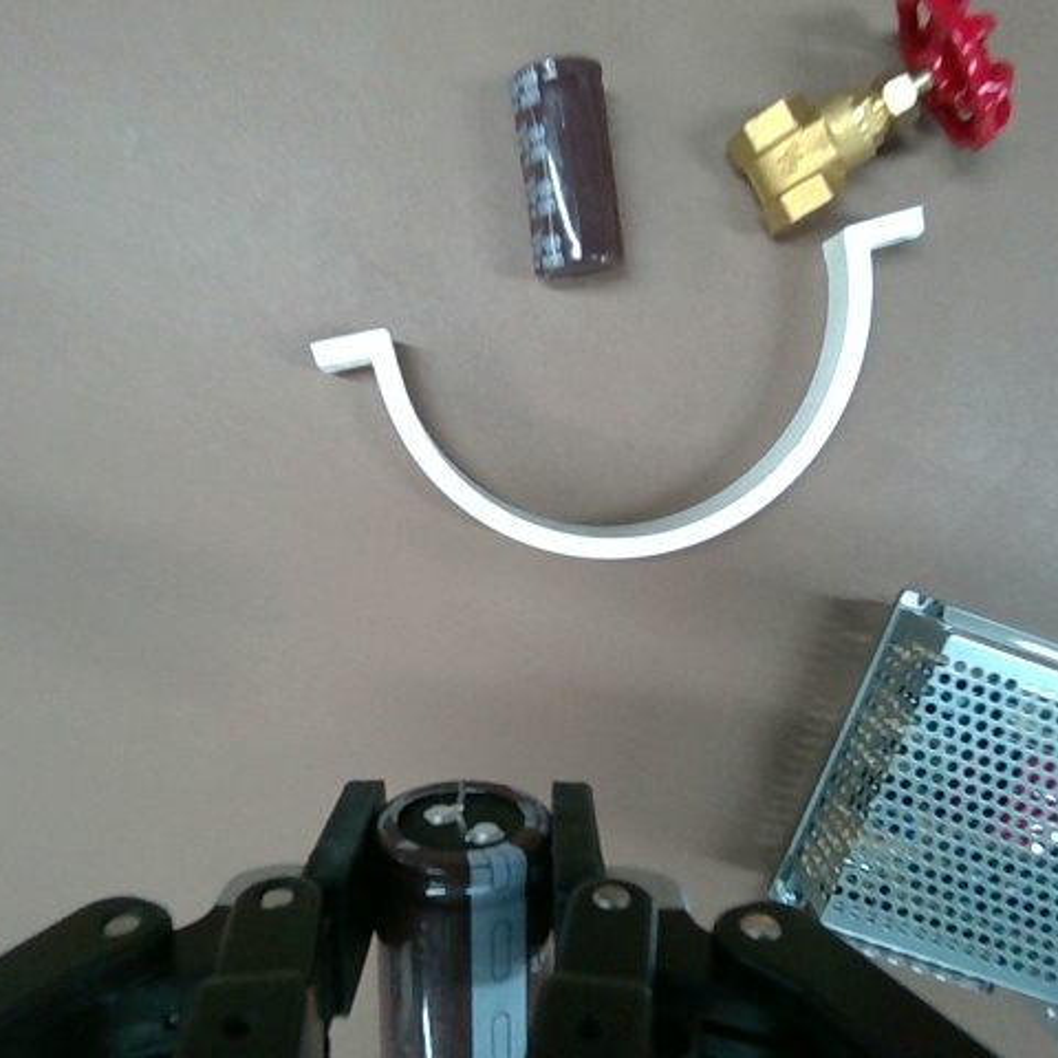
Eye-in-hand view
how long the dark cylindrical capacitor at pixel (558, 93) in real life
Roughly is fine. Tell me briefly. 6 centimetres, roughly.
How much jaw opening does the dark cylindrical capacitor at pixel (558, 93) require? Roughly is fine. Tell me briefly. 3 centimetres
